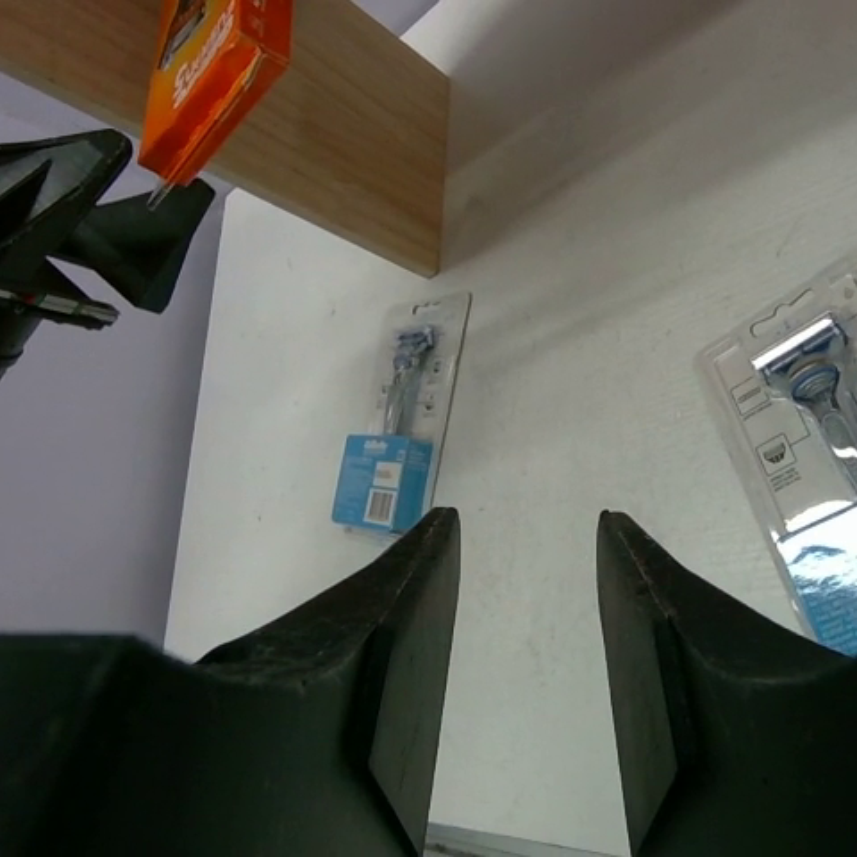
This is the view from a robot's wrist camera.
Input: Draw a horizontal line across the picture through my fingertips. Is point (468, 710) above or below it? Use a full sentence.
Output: In the picture, point (468, 710) is below the fingertips.
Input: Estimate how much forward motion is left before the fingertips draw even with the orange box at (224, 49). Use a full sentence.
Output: To be level with the orange box at (224, 49), the gripper must still advance 222 millimeters.
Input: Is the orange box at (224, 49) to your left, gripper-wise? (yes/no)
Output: Yes.
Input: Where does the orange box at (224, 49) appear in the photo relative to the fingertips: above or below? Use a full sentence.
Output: The orange box at (224, 49) appears above the fingertips in the photo.
